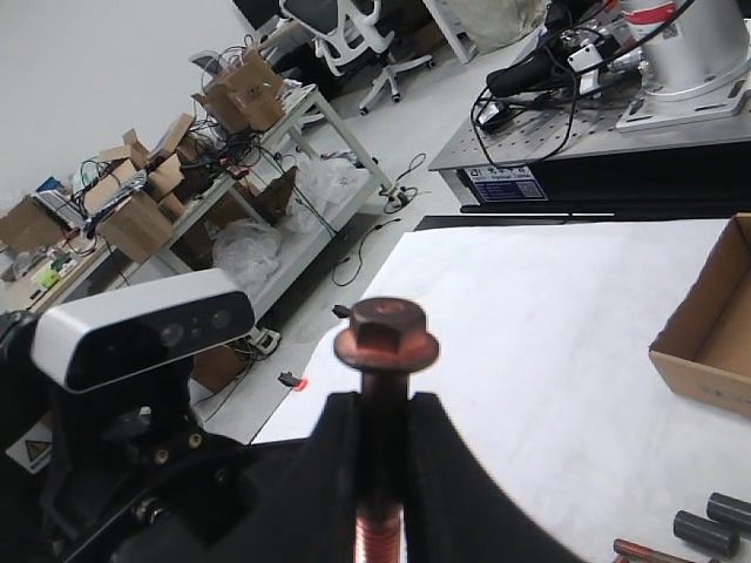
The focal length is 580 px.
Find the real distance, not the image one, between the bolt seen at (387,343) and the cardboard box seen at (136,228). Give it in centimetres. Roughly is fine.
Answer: 202 centimeters
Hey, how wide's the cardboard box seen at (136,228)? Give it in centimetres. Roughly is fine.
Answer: 18 centimeters
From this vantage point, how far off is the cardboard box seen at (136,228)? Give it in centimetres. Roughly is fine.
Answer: 194 centimeters
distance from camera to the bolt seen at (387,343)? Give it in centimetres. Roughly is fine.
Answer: 10 centimeters
